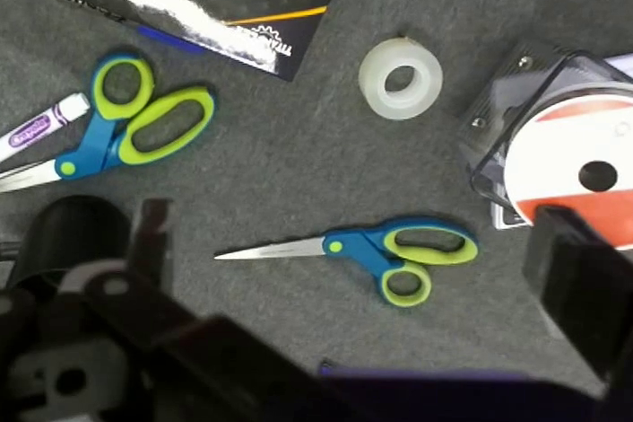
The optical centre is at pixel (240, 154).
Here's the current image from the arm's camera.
1. Camera-frame coordinates of the red-and-white spool (x right, y up, z backward), in cm?
(21.4, -0.2, -38.2)
2. Tell me the x, y and z of the white tape roll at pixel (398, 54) as seen from the camera, in cm, with x right, y up, z backward.
(11.1, 6.9, -45.3)
